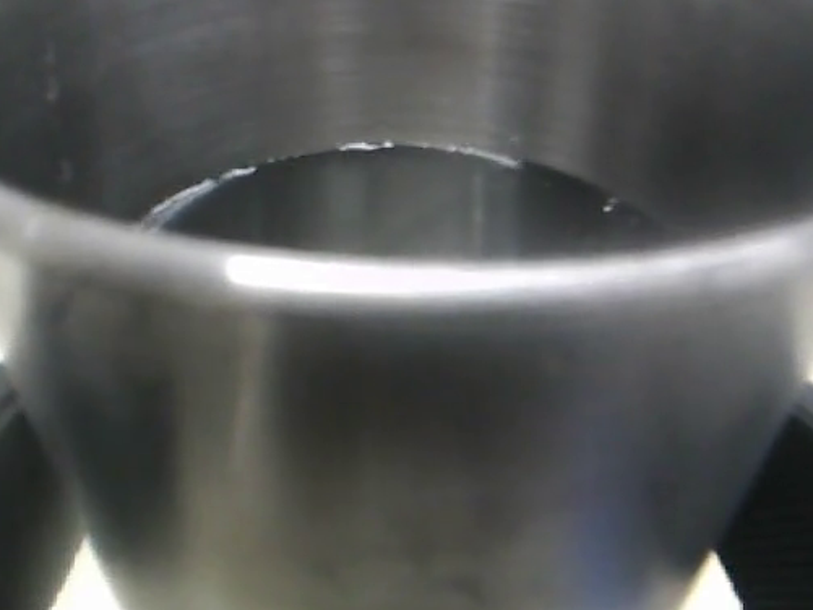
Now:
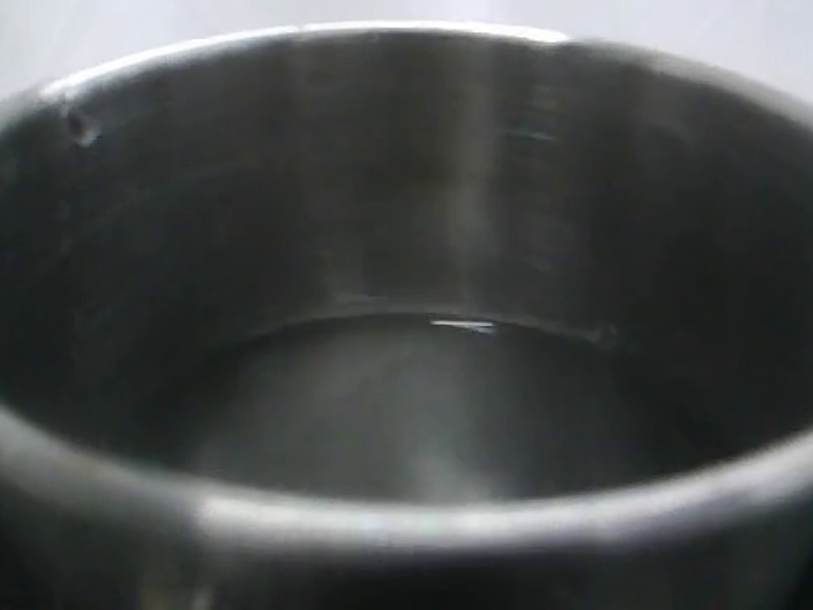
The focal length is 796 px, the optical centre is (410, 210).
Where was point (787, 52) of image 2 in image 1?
out of view
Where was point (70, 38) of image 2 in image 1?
out of view
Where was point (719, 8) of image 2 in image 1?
out of view
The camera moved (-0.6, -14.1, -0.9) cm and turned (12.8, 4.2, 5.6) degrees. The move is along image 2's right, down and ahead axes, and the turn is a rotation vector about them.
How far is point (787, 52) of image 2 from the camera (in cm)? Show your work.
In image 1: out of view, so can't triangulate
Depth ~ 53.5 cm
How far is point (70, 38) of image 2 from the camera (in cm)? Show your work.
In image 1: out of view, so can't triangulate
Depth ~ 32.3 cm
